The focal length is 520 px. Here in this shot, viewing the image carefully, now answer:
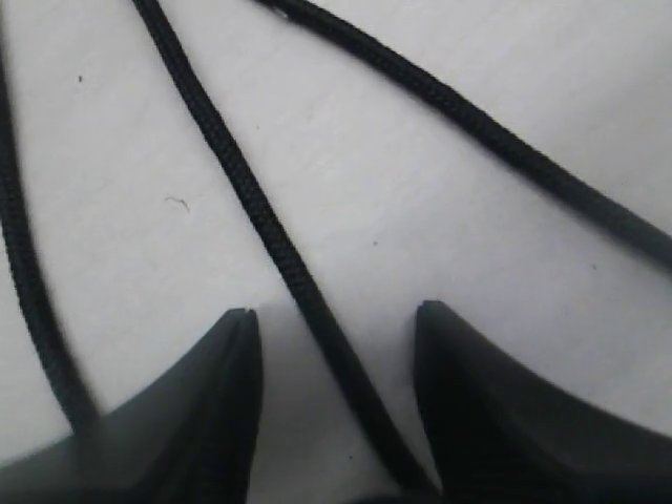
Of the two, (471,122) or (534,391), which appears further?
(471,122)

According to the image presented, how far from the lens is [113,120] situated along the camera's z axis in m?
0.15

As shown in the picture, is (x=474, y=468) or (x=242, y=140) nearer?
(x=474, y=468)

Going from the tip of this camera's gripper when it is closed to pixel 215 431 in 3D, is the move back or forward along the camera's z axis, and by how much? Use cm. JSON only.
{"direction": "back", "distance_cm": 3.9}

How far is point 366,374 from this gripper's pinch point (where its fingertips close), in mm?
12

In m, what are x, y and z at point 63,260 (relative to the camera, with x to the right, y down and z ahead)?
(-0.075, 0.009, 0.145)

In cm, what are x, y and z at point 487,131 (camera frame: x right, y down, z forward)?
(4.1, -2.6, 13.8)

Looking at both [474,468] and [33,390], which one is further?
[33,390]

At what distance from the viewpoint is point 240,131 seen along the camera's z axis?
0.15 meters

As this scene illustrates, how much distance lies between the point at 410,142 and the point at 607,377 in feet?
0.25

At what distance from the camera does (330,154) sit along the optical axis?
14.3 centimetres

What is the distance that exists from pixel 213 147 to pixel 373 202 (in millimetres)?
48

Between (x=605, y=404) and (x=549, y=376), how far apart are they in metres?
0.01

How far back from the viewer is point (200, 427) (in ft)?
0.23

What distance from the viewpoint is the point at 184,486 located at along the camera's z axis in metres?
0.06

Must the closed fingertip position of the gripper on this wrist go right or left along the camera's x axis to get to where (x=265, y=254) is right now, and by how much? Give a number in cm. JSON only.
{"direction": "left", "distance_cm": 2.0}

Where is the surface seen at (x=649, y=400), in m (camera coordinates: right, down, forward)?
(0.072, 0.040, 0.120)

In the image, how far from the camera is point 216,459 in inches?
3.21

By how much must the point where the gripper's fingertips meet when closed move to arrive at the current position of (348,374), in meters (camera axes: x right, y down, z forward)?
(0.002, 0.004, 0.008)

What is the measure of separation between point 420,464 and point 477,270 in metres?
0.05

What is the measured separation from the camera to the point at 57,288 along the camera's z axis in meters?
0.14

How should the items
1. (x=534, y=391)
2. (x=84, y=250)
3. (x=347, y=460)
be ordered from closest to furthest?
(x=534, y=391) → (x=347, y=460) → (x=84, y=250)

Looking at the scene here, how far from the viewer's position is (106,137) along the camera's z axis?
15.2 centimetres

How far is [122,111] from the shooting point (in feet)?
0.50

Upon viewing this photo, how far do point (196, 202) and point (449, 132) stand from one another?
7.2 centimetres

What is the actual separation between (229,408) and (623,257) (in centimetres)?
10.0

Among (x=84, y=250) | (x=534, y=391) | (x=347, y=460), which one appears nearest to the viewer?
(x=534, y=391)
